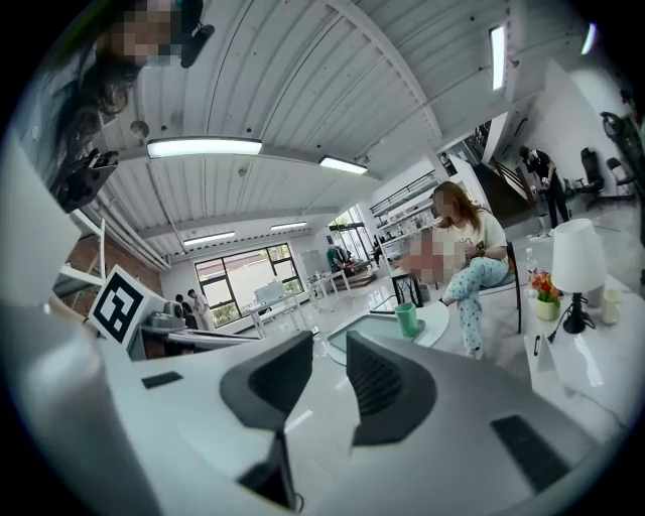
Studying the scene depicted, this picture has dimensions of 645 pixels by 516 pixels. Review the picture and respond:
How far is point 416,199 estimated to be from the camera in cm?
330.0

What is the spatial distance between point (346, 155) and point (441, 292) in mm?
2877

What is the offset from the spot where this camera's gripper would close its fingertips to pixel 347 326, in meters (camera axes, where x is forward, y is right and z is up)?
(0.545, 0.099, -0.264)

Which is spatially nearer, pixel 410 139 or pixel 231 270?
pixel 410 139

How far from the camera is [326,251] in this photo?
524.5 centimetres

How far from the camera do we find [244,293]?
420.2 centimetres

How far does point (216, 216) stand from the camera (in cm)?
280.6

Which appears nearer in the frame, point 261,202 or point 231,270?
point 261,202

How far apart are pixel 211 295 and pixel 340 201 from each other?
4.750 metres

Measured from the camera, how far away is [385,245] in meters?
3.695

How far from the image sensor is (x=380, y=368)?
2.55 inches

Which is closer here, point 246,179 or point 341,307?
point 246,179

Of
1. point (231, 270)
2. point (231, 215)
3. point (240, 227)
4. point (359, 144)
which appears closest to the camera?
point (359, 144)

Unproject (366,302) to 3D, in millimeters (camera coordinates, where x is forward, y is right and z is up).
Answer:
(2903, 783, -928)

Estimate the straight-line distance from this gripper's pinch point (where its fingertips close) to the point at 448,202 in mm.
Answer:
1109

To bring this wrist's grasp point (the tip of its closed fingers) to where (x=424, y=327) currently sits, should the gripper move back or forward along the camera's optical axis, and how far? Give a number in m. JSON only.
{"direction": "forward", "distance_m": 0.298}

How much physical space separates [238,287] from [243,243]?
1388 millimetres

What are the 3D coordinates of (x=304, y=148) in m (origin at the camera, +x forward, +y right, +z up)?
(2.113, -0.352, 1.716)

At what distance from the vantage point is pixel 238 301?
4.062 meters

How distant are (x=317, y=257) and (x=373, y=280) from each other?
192.3cm

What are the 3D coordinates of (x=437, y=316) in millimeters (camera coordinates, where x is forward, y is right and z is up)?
(428, 375, -206)

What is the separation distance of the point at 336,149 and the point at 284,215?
2068 millimetres

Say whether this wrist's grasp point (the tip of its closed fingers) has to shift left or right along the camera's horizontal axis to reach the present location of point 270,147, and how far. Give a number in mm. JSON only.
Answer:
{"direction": "left", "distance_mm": 790}

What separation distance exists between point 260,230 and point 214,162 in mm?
2723

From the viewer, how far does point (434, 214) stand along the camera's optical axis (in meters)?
2.978

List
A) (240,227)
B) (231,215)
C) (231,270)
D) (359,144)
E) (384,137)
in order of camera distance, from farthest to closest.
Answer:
(231,270)
(240,227)
(231,215)
(359,144)
(384,137)

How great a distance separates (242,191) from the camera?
2514mm
